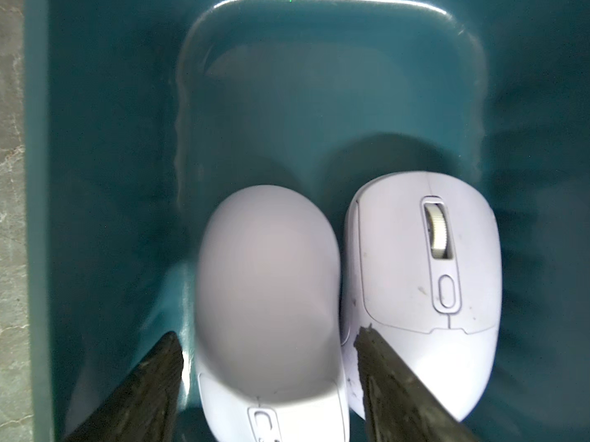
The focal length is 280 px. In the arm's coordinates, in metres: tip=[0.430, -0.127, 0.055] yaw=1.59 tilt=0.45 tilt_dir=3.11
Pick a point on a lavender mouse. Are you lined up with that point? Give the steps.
Lavender mouse: pixel (267, 283)
Going straight down, the gripper lands at: (270, 351)
Error right in the picture ≈ -0.001 m
Error up in the picture ≈ 0.021 m
Picture right, in the arm's axes = (cos(yaw), sin(yaw)) = (cos(1.59), sin(1.59)) = (-0.019, 1.000)
Picture up, in the arm's axes = (-sin(yaw), cos(yaw)) = (-1.000, -0.019)
Move = error right × picture right + error up × picture up = -0.001 × (-0.019, 1.000) + 0.021 × (-1.000, -0.019) = (-0.021, -0.001) m
Goal = tip + move = (0.430, -0.127) + (-0.021, -0.001) = (0.409, -0.128) m
Length of the move = √((-0.021)² + (-0.001)²) = 0.021 m
Lined up (within 0.02 m)? 0.021 ≥ 0.02, so no
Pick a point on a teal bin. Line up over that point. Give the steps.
Teal bin: pixel (114, 129)
Going straight down, the gripper lands at: (270, 351)
Error right in the picture ≈ -0.049 m
Error up in the picture ≈ 0.070 m
Picture right, in the arm's axes = (cos(yaw), sin(yaw)) = (cos(1.59), sin(1.59)) = (-0.019, 1.000)
Picture up, in the arm's axes = (-sin(yaw), cos(yaw)) = (-1.000, -0.019)
Move = error right × picture right + error up × picture up = -0.049 × (-0.019, 1.000) + 0.070 × (-1.000, -0.019) = (-0.069, -0.050) m
Goal = tip + move = (0.430, -0.127) + (-0.069, -0.050) = (0.361, -0.177) m
Length of the move = √((-0.069)² + (-0.050)²) = 0.085 m
Lined up already (within 0.02 m)? 0.085 ≥ 0.02, so no
